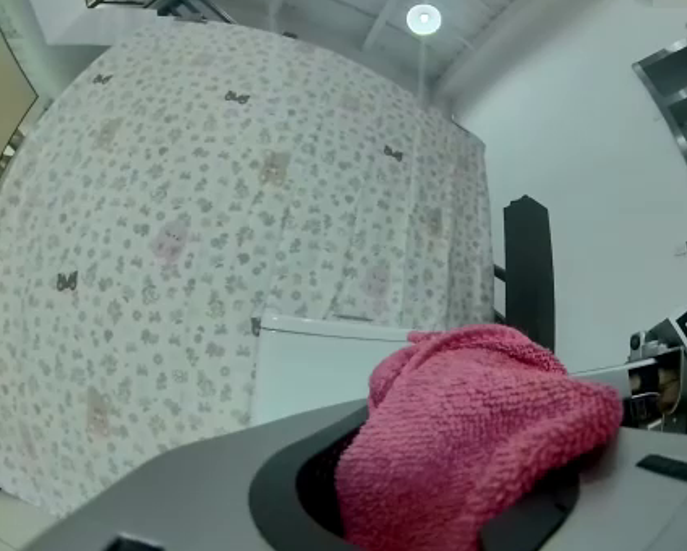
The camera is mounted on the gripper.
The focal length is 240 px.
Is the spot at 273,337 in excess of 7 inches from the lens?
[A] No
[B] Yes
[B] Yes
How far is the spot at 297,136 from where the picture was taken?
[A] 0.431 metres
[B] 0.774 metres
[B] 0.774 metres
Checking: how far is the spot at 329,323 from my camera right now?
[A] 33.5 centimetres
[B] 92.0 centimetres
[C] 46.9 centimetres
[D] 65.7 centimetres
[C] 46.9 centimetres
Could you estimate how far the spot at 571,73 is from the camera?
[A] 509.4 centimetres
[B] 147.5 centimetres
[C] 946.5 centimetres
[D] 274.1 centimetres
[B] 147.5 centimetres
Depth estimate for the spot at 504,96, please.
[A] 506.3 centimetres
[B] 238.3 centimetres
[B] 238.3 centimetres
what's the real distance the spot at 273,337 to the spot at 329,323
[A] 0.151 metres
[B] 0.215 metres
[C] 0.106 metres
[C] 0.106 metres
